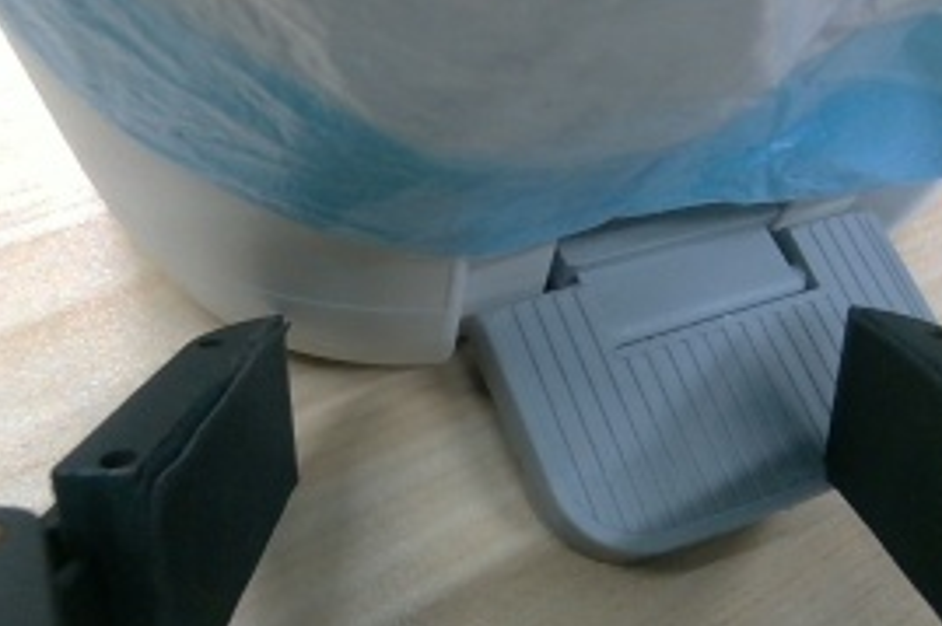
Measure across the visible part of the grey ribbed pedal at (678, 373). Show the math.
Actual size ≈ 6.3 cm
Opposite edges: (514, 439), (911, 282)
Apparent size = √((911 − 514)² + (439 − 282)²) = 427 px
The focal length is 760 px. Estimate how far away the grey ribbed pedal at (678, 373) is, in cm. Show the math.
Distance from the camera = focal length × actual size ÷ apparent size = 760 × 6.3 ÷ 427 = 11.2 cm
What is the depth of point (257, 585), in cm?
10.0
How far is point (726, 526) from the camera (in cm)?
10.3
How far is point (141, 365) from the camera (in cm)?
11.6
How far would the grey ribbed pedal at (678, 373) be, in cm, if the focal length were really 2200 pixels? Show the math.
Distance from the camera = focal length × actual size ÷ apparent size = 2200 × 6.3 ÷ 427 = 32.5 cm
